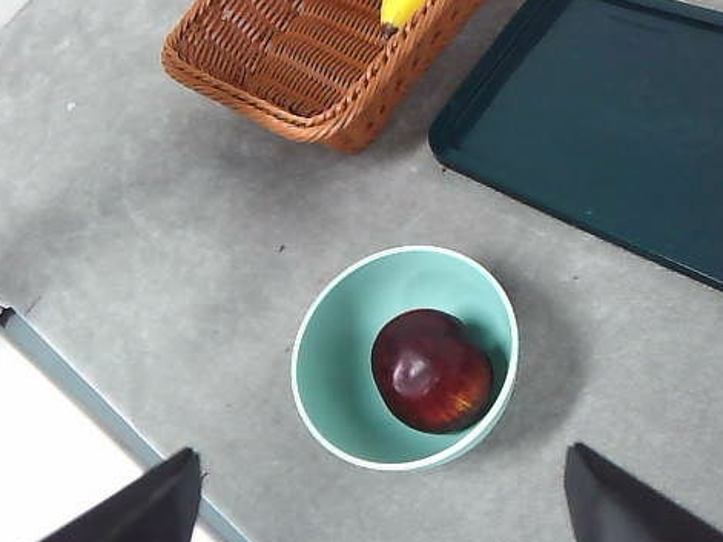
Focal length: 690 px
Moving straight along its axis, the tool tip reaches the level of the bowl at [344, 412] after 227 mm.
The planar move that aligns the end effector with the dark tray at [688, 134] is 175 mm to the right and 18 mm up.
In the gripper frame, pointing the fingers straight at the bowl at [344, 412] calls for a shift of 21 mm to the left and 121 mm down.
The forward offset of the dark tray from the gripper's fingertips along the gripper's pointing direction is 302 mm.
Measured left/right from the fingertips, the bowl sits 21 mm to the left.
